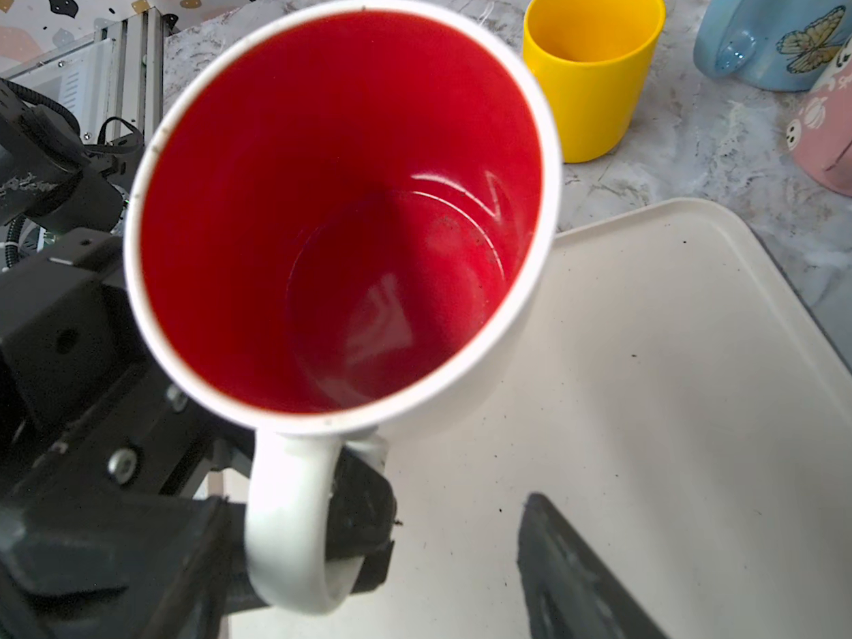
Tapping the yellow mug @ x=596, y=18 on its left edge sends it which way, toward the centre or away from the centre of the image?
away from the centre
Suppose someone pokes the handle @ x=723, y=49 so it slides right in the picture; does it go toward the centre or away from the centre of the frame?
away from the centre
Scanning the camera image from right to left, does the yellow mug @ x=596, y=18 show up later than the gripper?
no
